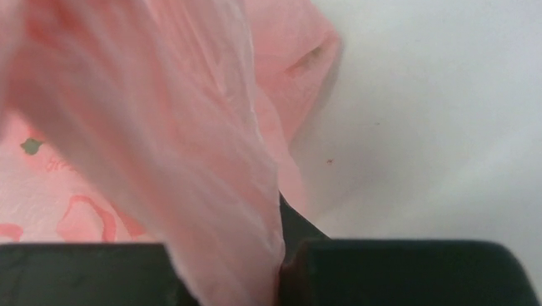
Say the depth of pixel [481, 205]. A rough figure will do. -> 251 millimeters
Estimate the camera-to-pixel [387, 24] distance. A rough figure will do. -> 296 millimeters
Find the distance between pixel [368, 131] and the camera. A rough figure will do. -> 279 millimeters
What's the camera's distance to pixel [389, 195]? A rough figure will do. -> 265 millimeters
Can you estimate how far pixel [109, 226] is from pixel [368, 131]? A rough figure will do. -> 204 millimeters
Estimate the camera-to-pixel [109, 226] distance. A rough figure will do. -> 258 millimeters
